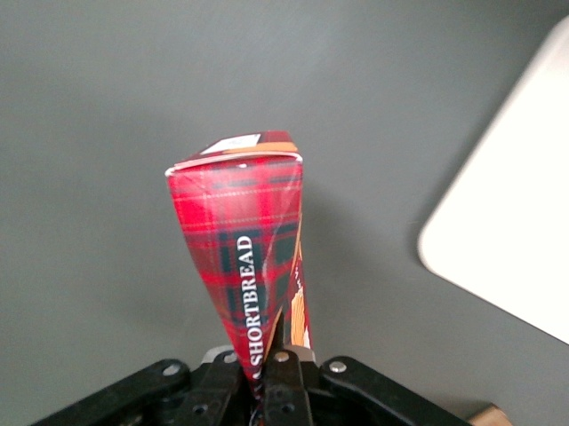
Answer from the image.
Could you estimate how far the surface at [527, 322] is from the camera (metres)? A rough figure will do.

0.36 metres

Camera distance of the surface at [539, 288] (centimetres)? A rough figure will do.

34 centimetres

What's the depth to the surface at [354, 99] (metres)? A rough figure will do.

0.31 metres

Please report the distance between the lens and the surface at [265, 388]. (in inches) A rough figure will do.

4 inches

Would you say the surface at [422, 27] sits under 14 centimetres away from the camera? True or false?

false

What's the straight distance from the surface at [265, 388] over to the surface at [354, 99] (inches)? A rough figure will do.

11 inches

